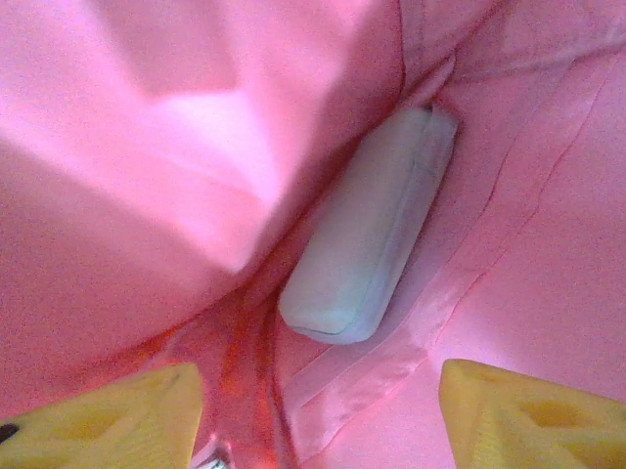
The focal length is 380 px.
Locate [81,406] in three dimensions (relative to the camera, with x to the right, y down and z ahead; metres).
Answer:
(-0.044, 0.032, 0.070)

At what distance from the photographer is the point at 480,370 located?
8.2 cm

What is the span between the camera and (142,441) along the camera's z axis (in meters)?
0.07

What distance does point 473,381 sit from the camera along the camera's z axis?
0.251 feet

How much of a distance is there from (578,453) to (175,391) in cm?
7.3

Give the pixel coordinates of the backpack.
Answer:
[147, 147]

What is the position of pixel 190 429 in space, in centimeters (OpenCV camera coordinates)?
(-2.9, 4.5, 8.7)

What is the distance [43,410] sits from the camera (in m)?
0.07

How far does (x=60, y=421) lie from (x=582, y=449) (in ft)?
0.28

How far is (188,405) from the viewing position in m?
0.09

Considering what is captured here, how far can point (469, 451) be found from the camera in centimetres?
7.8

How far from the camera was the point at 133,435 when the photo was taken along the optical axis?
62 millimetres

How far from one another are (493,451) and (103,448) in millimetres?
65

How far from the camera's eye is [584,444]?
0.06 meters

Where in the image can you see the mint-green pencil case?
(371, 234)
